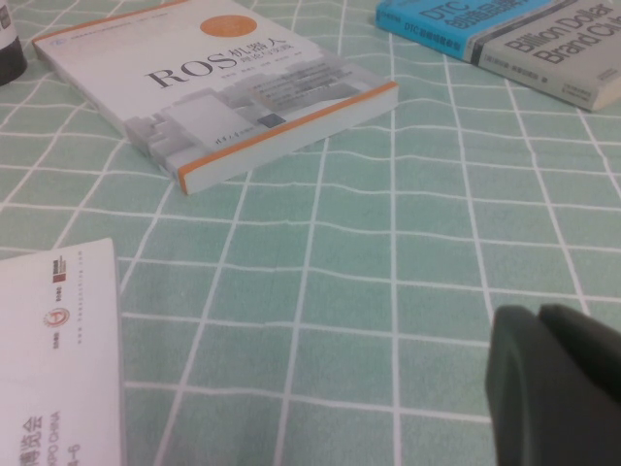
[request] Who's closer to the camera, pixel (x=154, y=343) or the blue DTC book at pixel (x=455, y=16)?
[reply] pixel (x=154, y=343)
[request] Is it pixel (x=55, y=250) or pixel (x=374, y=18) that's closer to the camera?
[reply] pixel (x=55, y=250)
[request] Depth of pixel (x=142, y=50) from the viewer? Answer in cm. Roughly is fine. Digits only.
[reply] 48
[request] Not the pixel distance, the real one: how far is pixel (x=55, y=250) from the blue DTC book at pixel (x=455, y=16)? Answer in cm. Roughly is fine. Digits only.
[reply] 40
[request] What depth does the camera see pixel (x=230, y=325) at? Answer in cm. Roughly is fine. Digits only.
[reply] 28
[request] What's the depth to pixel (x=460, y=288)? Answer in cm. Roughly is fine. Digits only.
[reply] 30
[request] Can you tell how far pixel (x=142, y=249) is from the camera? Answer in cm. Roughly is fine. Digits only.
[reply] 32
